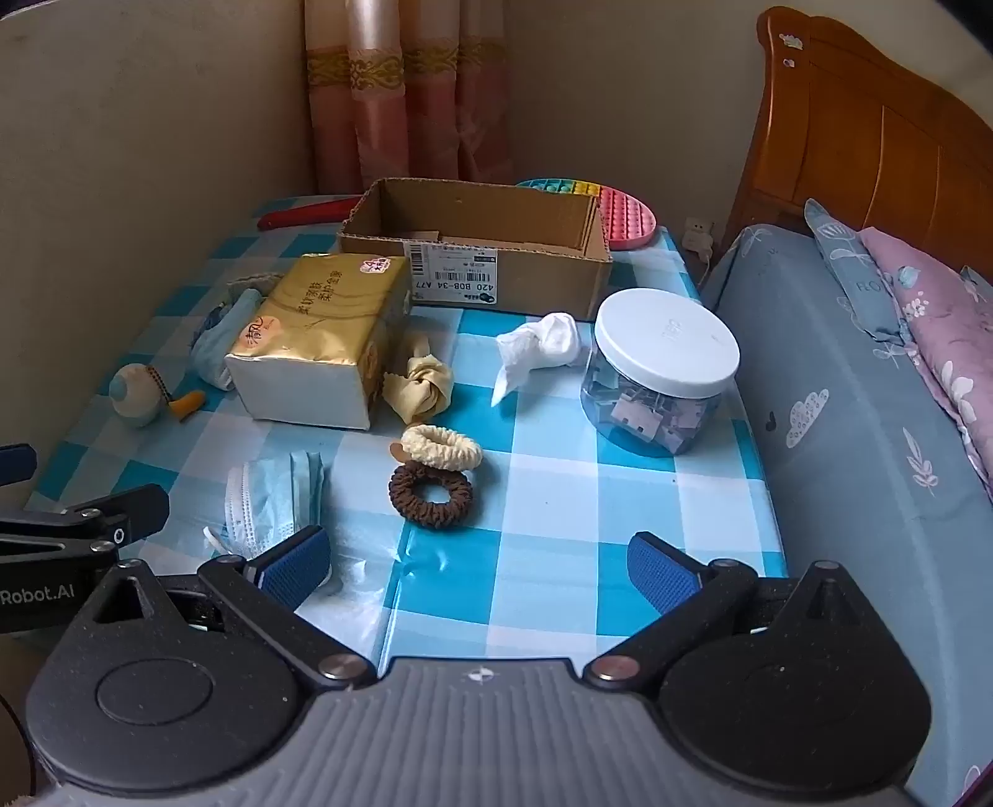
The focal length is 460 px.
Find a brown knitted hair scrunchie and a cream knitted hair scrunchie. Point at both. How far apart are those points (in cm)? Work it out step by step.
Brown knitted hair scrunchie: at (429, 514), depth ≈ 24.6 cm
Cream knitted hair scrunchie: at (435, 446), depth ≈ 25.3 cm
Offset across the image ≈ 3.6 cm
Depth offset = 25.3 − 24.6 = 0.7 cm
Total distance = √(offset across the image² + depth offset²) = √(3.6² + 0.7²) = 3.7 cm
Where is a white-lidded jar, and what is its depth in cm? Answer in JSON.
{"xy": [663, 360], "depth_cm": 25.4}
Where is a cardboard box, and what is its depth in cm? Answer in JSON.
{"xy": [543, 273], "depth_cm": 35.4}
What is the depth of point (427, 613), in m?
0.223
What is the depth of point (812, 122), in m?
0.697
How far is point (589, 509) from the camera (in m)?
0.268
